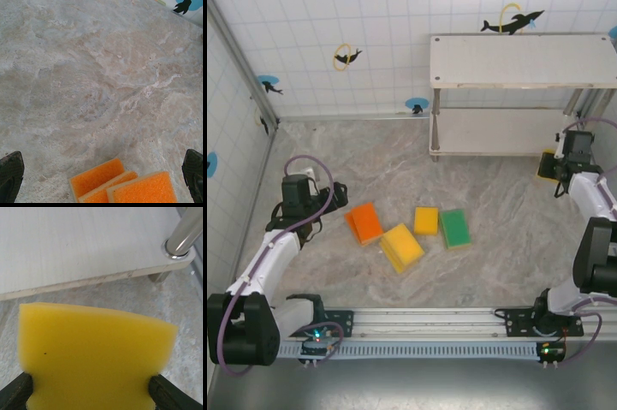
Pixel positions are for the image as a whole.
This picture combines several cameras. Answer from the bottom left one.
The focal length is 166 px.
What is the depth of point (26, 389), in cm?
8.1
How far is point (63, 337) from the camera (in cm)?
7.8
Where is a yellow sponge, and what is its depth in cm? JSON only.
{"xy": [93, 350], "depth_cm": 7.9}
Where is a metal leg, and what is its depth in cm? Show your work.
Location: (186, 230)
Opposite edges: (181, 219), (200, 235)
Size in the image = √((200 − 181)² + (235 − 219)²) = 25 px
Real size ≈ 2.4 cm
Depth = focal length × real size ÷ size in the image = 166 × 2.4 ÷ 25 = 15.9 cm
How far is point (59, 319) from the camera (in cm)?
7.8
